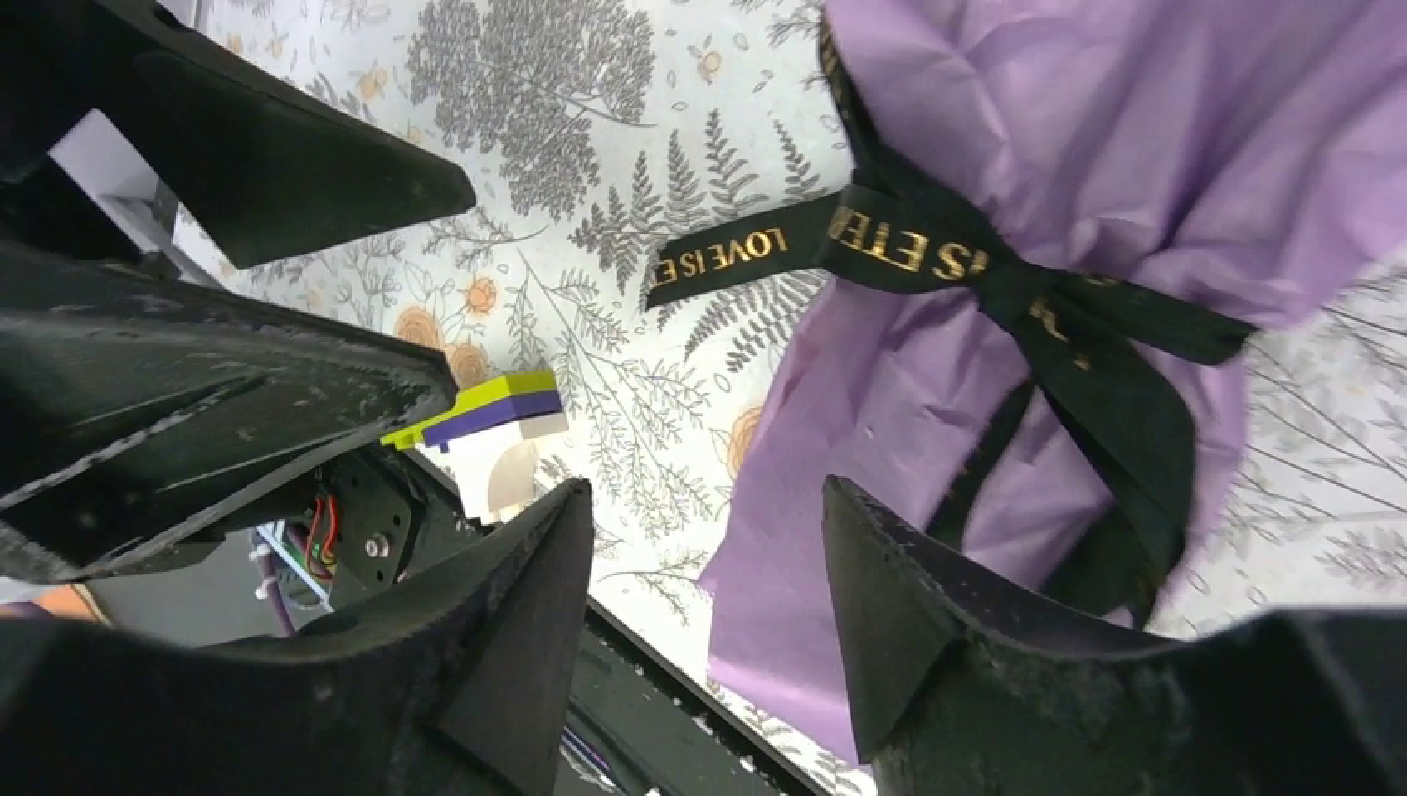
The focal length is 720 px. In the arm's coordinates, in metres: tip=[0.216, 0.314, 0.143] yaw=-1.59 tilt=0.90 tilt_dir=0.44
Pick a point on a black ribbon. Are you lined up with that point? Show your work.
Black ribbon: at (911, 241)
Where the gripper would land if it went straight down: (861, 435)
Offset right in the image ≈ 0.026 m
Offset up in the image ≈ 0.057 m
Image right, in the arm's axes = (cos(yaw), sin(yaw)) = (cos(-1.59), sin(-1.59)) = (-0.019, -1.000)
Image up, in the arm's axes = (-sin(yaw), cos(yaw)) = (1.000, -0.019)
Move = offset right × image right + offset up × image up = 0.026 × (-0.019, -1.000) + 0.057 × (1.000, -0.019) = (0.057, -0.027) m
Target = tip + move = (0.216, 0.314) + (0.057, -0.027) = (0.273, 0.287) m
Distance to move = √(0.057² + (-0.027)²) = 0.063 m
Lined up (within 0.02 m)? 0.063 ≥ 0.02, so no
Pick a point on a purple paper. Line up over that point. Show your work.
Purple paper: at (1165, 133)
Where the gripper would land if it went straight down: (861, 435)
Offset right in the image ≈ 0.082 m
Offset up in the image ≈ 0.082 m
Image right, in the arm's axes = (cos(yaw), sin(yaw)) = (cos(-1.59), sin(-1.59)) = (-0.019, -1.000)
Image up, in the arm's axes = (-sin(yaw), cos(yaw)) = (1.000, -0.019)
Move = offset right × image right + offset up × image up = 0.082 × (-0.019, -1.000) + 0.082 × (1.000, -0.019) = (0.080, -0.084) m
Target = tip + move = (0.216, 0.314) + (0.080, -0.084) = (0.296, 0.230) m
Distance to move = √(0.080² + (-0.084)²) = 0.116 m
Lined up to begin with (within 0.02 m)? 0.116 ≥ 0.02, so no
